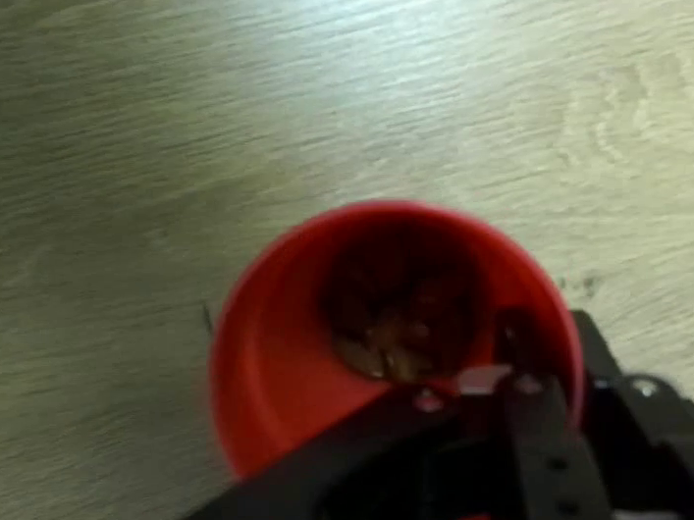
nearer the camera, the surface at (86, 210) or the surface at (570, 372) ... The surface at (570, 372).
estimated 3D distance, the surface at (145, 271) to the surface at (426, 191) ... 0.099 m.
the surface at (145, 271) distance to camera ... 0.248 m.
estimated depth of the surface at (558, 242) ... 0.254 m.
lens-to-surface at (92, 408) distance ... 0.254 m.
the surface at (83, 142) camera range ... 0.242 m.
